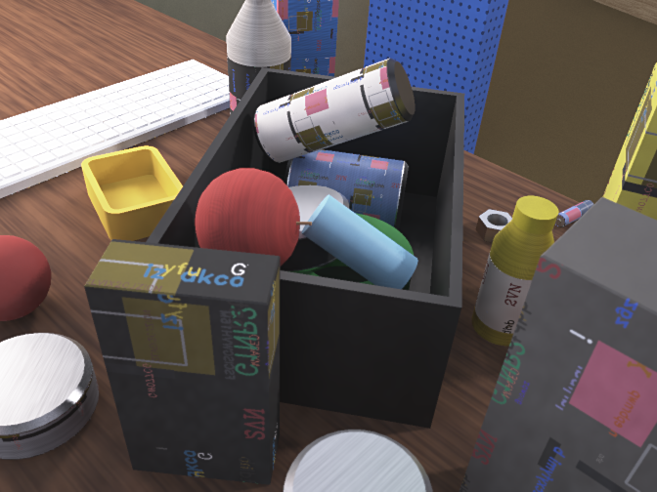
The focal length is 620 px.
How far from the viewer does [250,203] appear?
1.265 feet

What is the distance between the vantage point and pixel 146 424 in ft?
1.212

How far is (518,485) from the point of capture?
321 mm

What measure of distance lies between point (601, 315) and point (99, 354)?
0.371 m

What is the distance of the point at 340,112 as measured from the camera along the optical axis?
50.6 centimetres

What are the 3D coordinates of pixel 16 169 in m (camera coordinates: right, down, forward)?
(-0.317, -0.078, 0.637)

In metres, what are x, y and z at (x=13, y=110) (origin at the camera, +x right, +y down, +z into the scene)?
(-0.385, -0.166, 0.767)

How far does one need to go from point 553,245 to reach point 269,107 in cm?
34.1

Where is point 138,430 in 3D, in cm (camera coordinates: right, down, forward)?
(-11.4, 11.1, 37.5)

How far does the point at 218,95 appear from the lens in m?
0.793

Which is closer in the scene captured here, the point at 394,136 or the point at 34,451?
the point at 34,451

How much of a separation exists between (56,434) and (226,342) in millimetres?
166

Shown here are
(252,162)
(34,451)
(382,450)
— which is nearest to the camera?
(382,450)

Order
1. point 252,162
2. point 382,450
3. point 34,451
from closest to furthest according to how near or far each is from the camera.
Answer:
1. point 382,450
2. point 34,451
3. point 252,162

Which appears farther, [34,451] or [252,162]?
[252,162]

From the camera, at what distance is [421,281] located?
0.556 m

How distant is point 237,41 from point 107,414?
38.5 centimetres

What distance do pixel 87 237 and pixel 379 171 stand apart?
0.916ft

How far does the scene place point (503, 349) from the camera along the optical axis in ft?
1.642

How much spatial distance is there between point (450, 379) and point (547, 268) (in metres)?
0.244

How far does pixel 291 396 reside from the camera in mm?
444

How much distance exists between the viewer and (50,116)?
72.6cm
